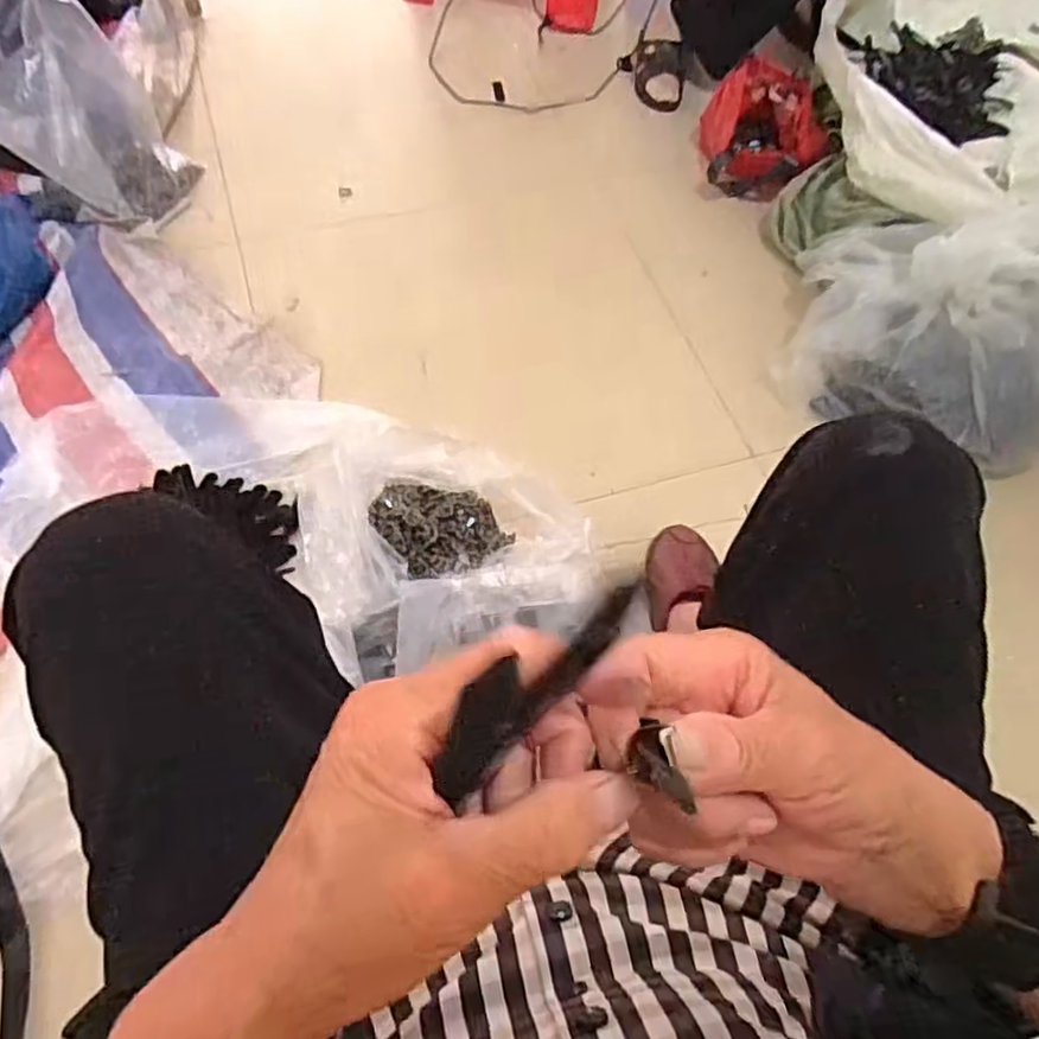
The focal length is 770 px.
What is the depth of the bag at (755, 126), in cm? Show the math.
Opposite edges: (756, 54), (756, 198)
Physical size ≈ 24.1 cm
Apparent size = 198 - 54 = 144 px
Depth = focal length · physical size / apparent size = 770 · 24.1 / 144 = 128.9 cm
